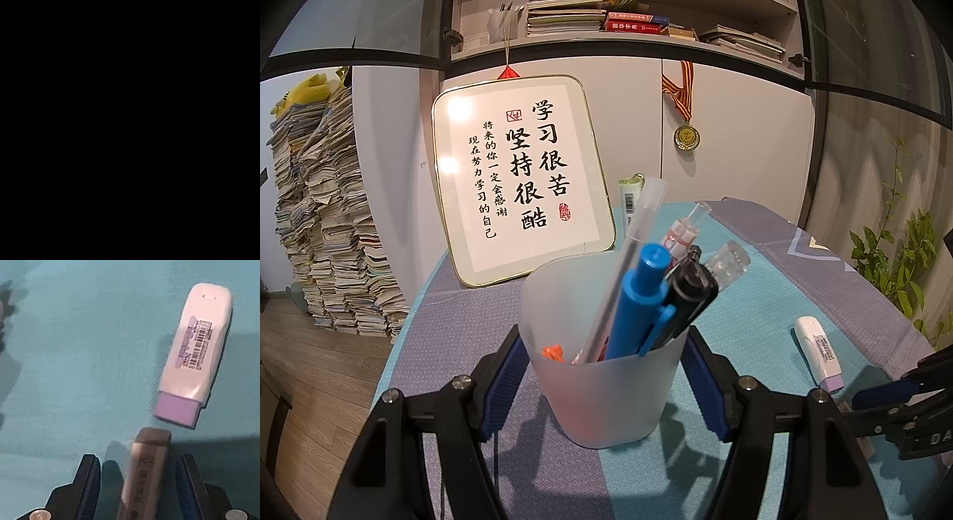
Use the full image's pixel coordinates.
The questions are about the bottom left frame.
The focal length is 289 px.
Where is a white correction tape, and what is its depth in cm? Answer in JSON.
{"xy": [195, 349], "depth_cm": 13.7}
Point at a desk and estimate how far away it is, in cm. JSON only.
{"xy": [95, 279], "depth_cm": 19.2}
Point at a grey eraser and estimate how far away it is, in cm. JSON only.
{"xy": [142, 492], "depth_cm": 12.1}
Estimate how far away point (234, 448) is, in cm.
13.0
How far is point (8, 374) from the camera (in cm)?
17.8
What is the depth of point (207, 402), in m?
0.141
